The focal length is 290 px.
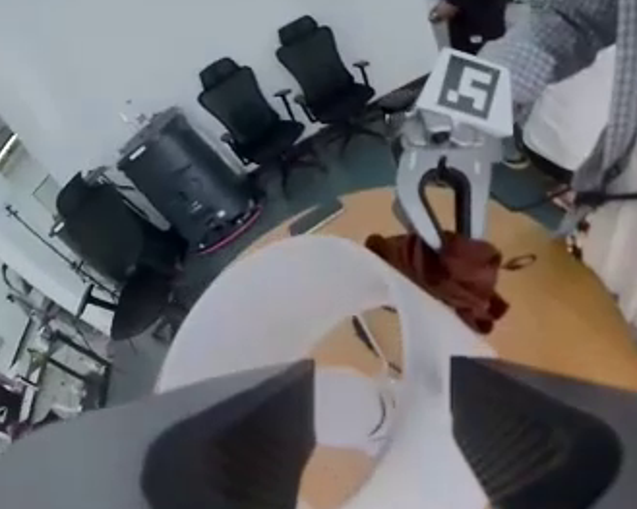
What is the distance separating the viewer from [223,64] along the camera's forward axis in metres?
1.952

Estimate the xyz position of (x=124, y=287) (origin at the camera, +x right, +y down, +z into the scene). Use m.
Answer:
(-1.289, 0.238, 1.825)

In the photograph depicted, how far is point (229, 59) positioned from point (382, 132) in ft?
4.415

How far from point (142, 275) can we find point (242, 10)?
6.620 feet

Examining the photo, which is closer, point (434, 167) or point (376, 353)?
point (434, 167)

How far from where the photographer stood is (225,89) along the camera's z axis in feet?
6.621

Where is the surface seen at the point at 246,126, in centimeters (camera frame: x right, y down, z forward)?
(-60.4, -101.5, 221.5)

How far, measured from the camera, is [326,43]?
191.6 cm

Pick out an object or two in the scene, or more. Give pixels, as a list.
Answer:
- shade (304, 310)

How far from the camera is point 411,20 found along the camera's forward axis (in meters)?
2.001

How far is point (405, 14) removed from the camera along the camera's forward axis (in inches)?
77.23

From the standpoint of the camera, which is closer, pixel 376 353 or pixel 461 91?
pixel 461 91

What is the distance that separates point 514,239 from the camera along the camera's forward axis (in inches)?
17.33

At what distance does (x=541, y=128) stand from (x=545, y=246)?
2.314ft

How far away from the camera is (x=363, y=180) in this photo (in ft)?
6.340

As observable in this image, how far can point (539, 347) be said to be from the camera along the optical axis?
1.085ft

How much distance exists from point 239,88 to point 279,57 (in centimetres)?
39.8

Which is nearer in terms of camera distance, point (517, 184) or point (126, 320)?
point (517, 184)
